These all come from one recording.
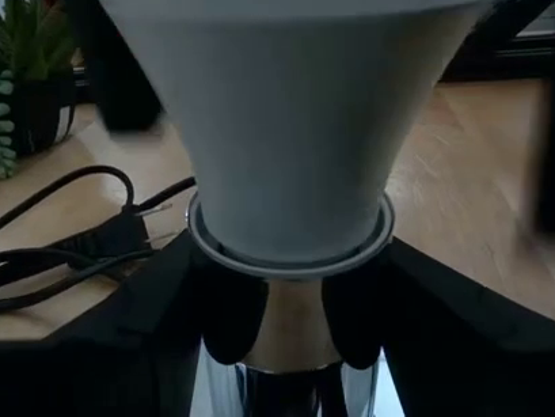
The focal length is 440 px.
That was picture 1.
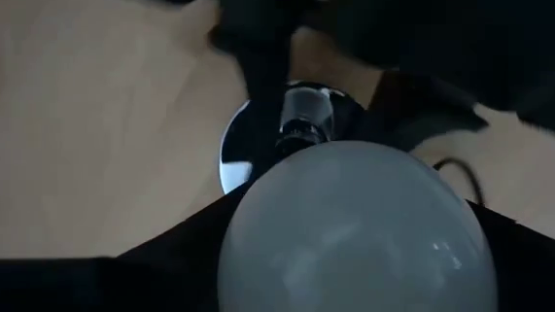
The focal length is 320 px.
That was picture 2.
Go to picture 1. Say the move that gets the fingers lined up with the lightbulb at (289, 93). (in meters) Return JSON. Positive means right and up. {"right_m": -0.005, "up_m": 0.046}
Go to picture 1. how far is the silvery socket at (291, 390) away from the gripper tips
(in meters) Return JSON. {"result_m": 0.032}
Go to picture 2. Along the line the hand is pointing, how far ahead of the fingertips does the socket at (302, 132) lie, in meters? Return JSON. {"result_m": 0.069}
